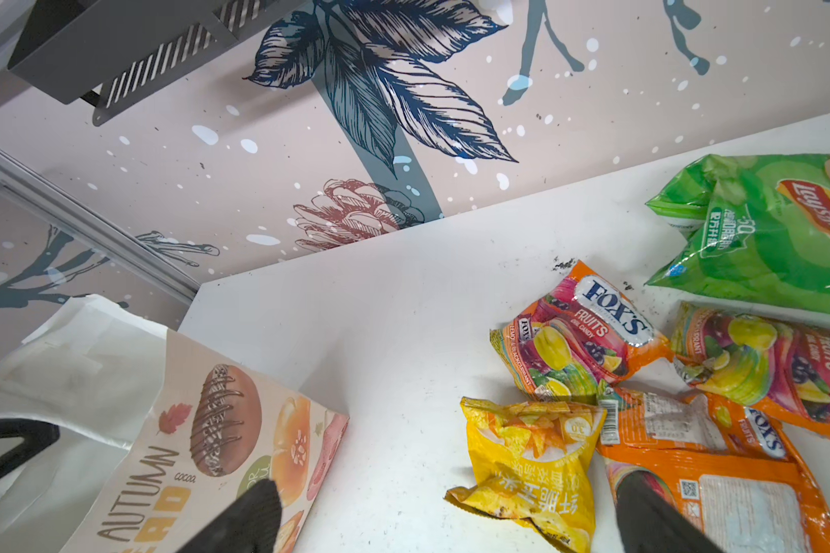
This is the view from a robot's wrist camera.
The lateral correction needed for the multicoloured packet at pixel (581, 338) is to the right.
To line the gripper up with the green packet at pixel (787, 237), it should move 10.7 inches right and 0.2 inches up.
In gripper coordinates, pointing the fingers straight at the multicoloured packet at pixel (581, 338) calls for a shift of 5.3 inches right and 3.9 inches down.
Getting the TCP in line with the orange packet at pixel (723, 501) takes 7.8 inches right and 5.6 inches down.
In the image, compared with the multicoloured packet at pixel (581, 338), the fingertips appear lower.
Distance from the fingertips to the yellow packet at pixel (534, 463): 9.0 inches.
